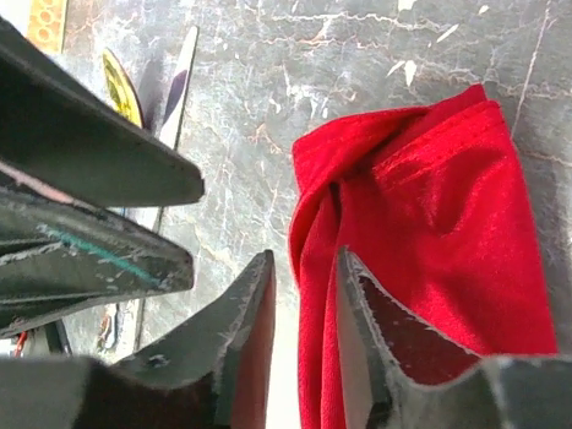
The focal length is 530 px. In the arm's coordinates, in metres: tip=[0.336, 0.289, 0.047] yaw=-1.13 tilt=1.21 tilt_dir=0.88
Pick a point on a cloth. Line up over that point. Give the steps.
Cloth: at (409, 175)
Spot straight below the gripper: (396, 263)
Error right in the image ~ 0.020 m
Error up in the image ~ 0.025 m
Image right, in the arm's axes = (cos(yaw), sin(yaw)) = (cos(-1.13), sin(-1.13)) = (0.427, -0.904)
Image up, in the arm's axes = (-sin(yaw), cos(yaw)) = (0.904, 0.427)
Move = error right * image right + error up * image up = 0.020 * (0.427, -0.904) + 0.025 * (0.904, 0.427) = (0.031, -0.007) m
Target = tip + move = (0.336, 0.289) + (0.031, -0.007) = (0.367, 0.282) m
Length of the move = sqrt(0.031**2 + (-0.007)**2) = 0.032 m
Lined up already (within 0.02 m)? 0.032 >= 0.02, so no
